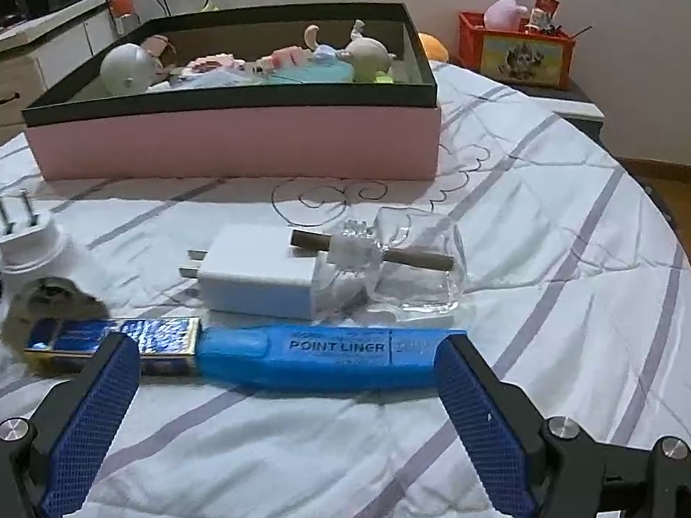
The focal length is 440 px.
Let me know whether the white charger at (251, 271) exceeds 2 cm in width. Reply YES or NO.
YES
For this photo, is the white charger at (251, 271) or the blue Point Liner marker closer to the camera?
the blue Point Liner marker
